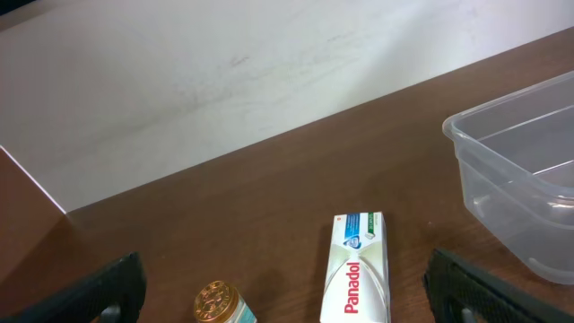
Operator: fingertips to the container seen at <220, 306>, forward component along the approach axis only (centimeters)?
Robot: 8.5 centimeters
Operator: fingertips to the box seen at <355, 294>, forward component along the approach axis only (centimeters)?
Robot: 9.3 centimeters
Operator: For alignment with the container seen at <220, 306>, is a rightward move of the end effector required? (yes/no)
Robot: No
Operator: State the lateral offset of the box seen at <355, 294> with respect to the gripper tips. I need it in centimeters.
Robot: Right: 5.6 centimeters
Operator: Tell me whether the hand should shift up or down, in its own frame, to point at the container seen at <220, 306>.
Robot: Down
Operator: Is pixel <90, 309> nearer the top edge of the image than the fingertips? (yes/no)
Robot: No
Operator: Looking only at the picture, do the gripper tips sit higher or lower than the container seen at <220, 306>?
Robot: Higher
